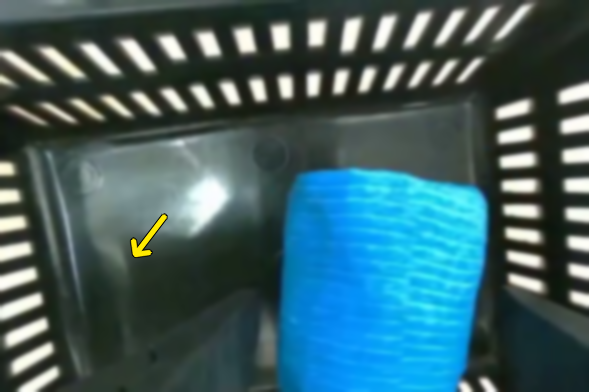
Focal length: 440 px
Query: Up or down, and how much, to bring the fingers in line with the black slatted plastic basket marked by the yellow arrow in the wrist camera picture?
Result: Approximately 0.007m up.
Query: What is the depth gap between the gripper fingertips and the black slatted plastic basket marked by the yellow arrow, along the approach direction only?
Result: I'd say 0.020m.
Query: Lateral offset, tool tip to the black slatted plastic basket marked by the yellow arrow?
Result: I'd say 0.072m left.
